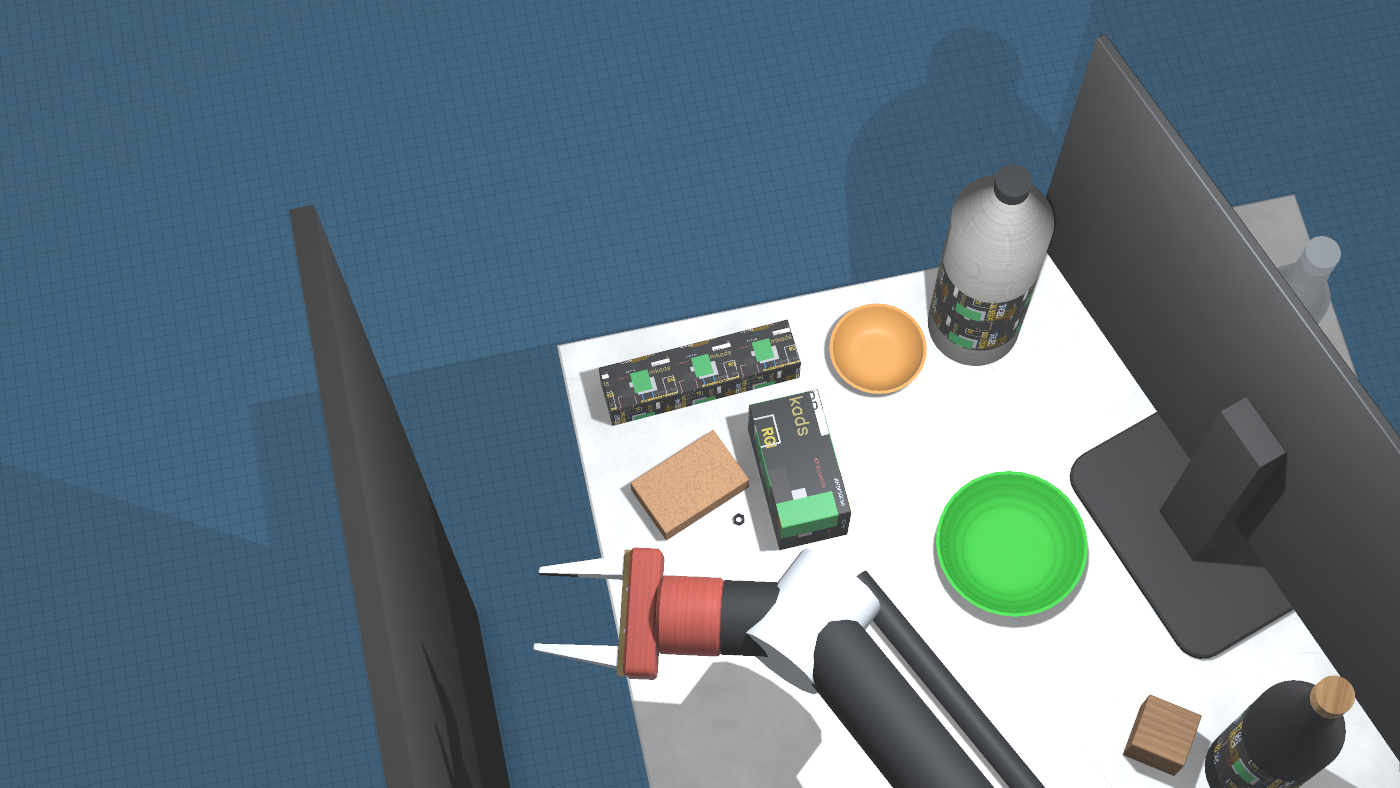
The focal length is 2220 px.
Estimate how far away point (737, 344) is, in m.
2.077
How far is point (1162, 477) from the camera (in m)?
2.060
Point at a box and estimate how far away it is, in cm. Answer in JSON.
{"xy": [700, 372], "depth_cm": 206.7}
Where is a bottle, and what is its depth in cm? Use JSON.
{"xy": [1282, 736], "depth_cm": 176.8}
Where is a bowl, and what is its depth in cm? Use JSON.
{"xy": [878, 348], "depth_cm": 211.3}
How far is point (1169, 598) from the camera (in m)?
2.020
